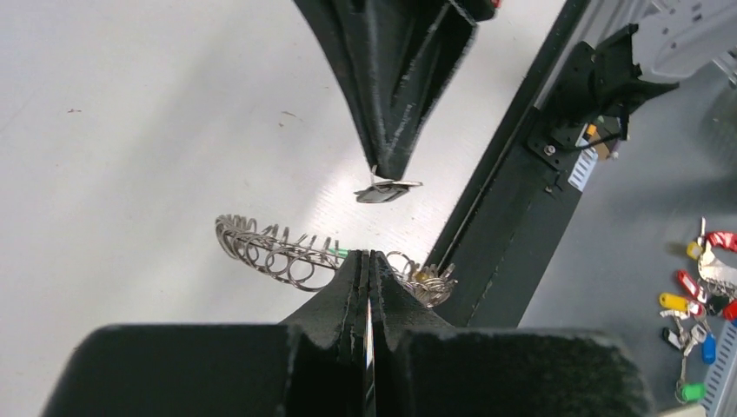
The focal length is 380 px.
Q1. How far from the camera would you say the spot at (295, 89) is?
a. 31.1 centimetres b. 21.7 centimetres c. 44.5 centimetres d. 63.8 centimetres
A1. c

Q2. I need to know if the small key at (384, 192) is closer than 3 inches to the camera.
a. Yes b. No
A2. b

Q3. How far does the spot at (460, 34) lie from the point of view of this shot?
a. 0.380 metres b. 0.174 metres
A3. b

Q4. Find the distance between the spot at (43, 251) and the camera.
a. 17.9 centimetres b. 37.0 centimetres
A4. b

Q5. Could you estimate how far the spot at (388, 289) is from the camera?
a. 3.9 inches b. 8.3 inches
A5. a

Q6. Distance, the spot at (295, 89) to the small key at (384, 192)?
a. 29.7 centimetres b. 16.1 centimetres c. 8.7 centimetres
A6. a

